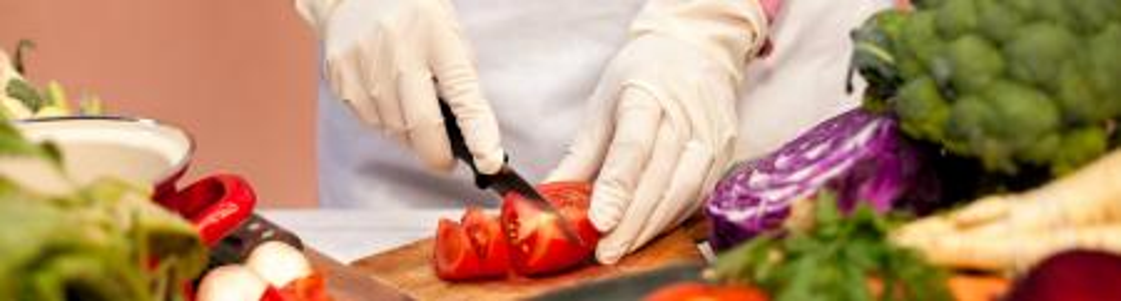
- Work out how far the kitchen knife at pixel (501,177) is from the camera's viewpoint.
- Approximately 165.3 centimeters.
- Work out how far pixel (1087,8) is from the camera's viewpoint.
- Approximately 120.5 centimeters.
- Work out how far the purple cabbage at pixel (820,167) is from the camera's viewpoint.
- Approximately 144.8 centimeters.
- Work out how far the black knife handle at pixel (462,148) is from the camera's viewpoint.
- Approximately 172.4 centimeters.
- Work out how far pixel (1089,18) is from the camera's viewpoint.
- Approximately 120.5 centimeters.
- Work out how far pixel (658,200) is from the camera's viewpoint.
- Approximately 164.5 centimeters.
